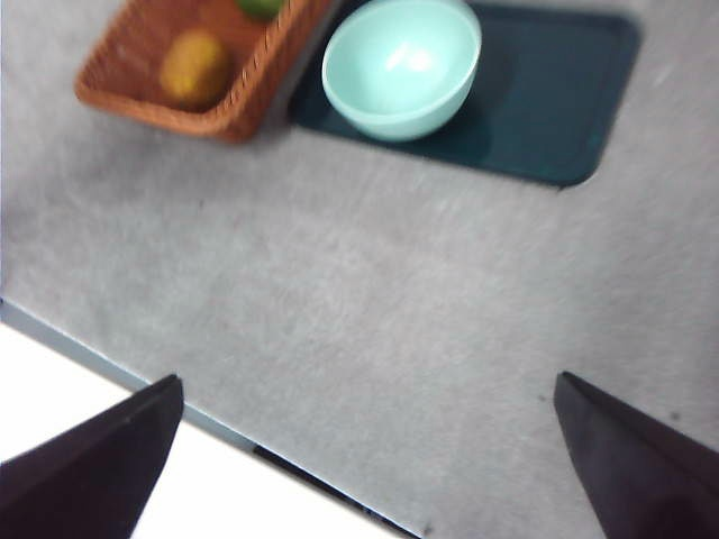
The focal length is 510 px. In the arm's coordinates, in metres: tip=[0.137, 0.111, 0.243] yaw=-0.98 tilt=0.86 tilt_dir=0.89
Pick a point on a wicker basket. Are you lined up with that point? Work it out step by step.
Wicker basket: pixel (242, 107)
Spot straight below the gripper: (485, 461)
Error right in the image ≈ -0.158 m
Error up in the image ≈ 0.262 m
Image right, in the arm's axes = (cos(yaw), sin(yaw)) = (cos(-0.98), sin(-0.98)) = (0.557, -0.830)
Image up, in the arm's axes = (-sin(yaw), cos(yaw)) = (0.830, 0.557)
Move = error right × image right + error up × image up = -0.158 × (0.557, -0.830) + 0.262 × (0.830, 0.557) = (0.129, 0.277) m
New position = tip + move = (0.137, 0.111) + (0.129, 0.277) = (0.266, 0.388) m
Distance to move = √(0.129² + 0.277²) = 0.306 m
Lined up (within 0.02 m)? 0.306 ≥ 0.02, so no
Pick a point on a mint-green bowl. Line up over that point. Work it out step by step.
Mint-green bowl: pixel (401, 64)
Spot straight below the gripper: (485, 461)
Error right in the image ≈ -0.038 m
Error up in the image ≈ 0.315 m
Image right, in the arm's axes = (cos(yaw), sin(yaw)) = (cos(-0.98), sin(-0.98)) = (0.557, -0.830)
Image up, in the arm's axes = (-sin(yaw), cos(yaw)) = (0.830, 0.557)
Move = error right × image right + error up × image up = -0.038 × (0.557, -0.830) + 0.315 × (0.830, 0.557) = (0.240, 0.207) m
New position = tip + move = (0.137, 0.111) + (0.240, 0.207) = (0.377, 0.318) m
Distance to move = √(0.240² + 0.207²) = 0.317 m
Lined up to begin with (within 0.02 m)? 0.317 ≥ 0.02, so no
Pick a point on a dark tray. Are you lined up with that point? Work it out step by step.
Dark tray: pixel (551, 89)
Spot straight below the gripper: (485, 461)
Error right in the image ≈ 0.076 m
Error up in the image ≈ 0.269 m
Image right, in the arm's axes = (cos(yaw), sin(yaw)) = (cos(-0.98), sin(-0.98)) = (0.557, -0.830)
Image up, in the arm's axes = (-sin(yaw), cos(yaw)) = (0.830, 0.557)
Move = error right × image right + error up × image up = 0.076 × (0.557, -0.830) + 0.269 × (0.830, 0.557) = (0.266, 0.087) m
New position = tip + move = (0.137, 0.111) + (0.266, 0.087) = (0.403, 0.198) m
Distance to move = √(0.266² + 0.087²) = 0.280 m
Lined up (within 0.02 m)? 0.280 ≥ 0.02, so no
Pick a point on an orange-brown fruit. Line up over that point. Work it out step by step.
Orange-brown fruit: pixel (193, 66)
Spot straight below the gripper: (485, 461)
Error right in the image ≈ -0.209 m
Error up in the image ≈ 0.318 m
Image right, in the arm's axes = (cos(yaw), sin(yaw)) = (cos(-0.98), sin(-0.98)) = (0.557, -0.830)
Image up, in the arm's axes = (-sin(yaw), cos(yaw)) = (0.830, 0.557)
Move = error right × image right + error up × image up = -0.209 × (0.557, -0.830) + 0.318 × (0.830, 0.557) = (0.148, 0.351) m
New position = tip + move = (0.137, 0.111) + (0.148, 0.351) = (0.285, 0.462) m
Distance to move = √(0.148² + 0.351²) = 0.381 m
Lined up to begin with (within 0.02 m)? 0.381 ≥ 0.02, so no
